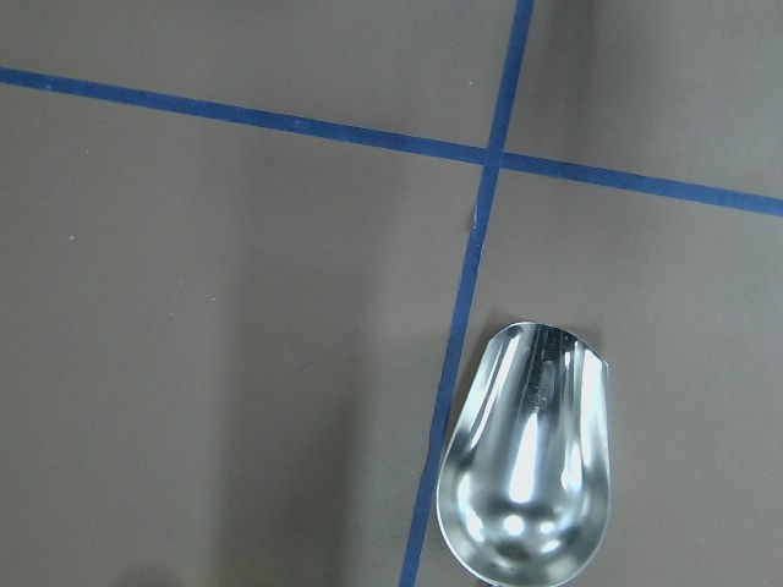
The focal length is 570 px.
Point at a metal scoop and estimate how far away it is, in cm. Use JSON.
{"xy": [526, 457], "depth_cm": 33.3}
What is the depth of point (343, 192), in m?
0.35
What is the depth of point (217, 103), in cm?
35.4
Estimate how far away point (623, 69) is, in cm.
33.4
